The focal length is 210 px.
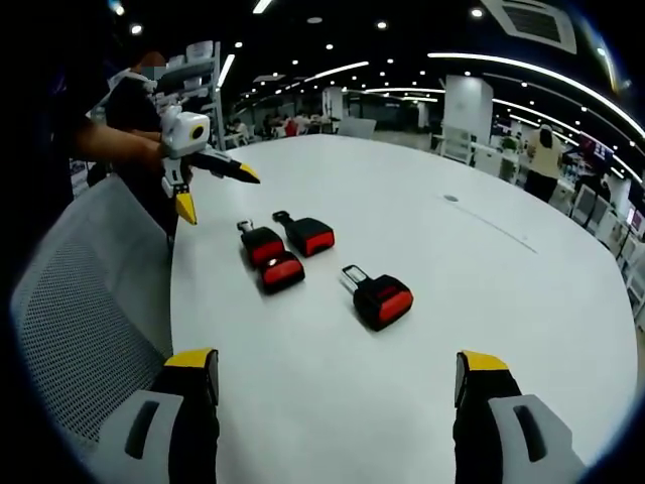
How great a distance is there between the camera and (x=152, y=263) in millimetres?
271

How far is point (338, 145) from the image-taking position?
1108 mm

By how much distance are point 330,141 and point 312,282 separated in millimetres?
1257

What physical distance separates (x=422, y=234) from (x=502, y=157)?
311.7 cm

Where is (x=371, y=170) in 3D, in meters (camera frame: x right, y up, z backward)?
(0.138, 0.259, -0.660)

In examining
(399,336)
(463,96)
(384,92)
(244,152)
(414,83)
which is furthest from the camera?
(384,92)

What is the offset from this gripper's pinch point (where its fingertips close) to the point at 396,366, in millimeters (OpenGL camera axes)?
(57, -44, -41)

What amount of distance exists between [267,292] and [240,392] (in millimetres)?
125

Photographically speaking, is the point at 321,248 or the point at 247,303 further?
the point at 321,248

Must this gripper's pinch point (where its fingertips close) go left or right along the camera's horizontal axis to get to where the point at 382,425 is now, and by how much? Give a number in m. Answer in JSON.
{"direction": "right", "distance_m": 0.038}

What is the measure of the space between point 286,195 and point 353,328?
0.382 meters

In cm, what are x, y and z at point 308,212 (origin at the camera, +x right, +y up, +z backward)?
(-4.0, 7.3, -41.4)

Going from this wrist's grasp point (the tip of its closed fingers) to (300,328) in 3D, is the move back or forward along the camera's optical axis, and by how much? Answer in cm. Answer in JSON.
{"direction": "forward", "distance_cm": 8.0}

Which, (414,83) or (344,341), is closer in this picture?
(344,341)

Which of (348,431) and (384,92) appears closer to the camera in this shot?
(348,431)

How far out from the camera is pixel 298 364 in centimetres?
17.3

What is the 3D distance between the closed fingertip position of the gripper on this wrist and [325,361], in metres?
0.064

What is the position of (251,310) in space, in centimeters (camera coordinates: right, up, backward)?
(-8.8, -6.8, -22.4)

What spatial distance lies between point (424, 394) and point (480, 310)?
0.430ft

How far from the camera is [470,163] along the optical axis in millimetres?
2448

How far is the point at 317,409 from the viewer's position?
0.450 feet

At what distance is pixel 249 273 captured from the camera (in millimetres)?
274

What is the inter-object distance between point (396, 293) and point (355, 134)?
66.28 inches

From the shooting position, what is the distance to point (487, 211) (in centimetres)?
43.0

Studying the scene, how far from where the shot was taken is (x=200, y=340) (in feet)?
0.609

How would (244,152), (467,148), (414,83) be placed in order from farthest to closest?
(414,83), (467,148), (244,152)

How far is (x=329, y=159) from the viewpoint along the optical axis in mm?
802
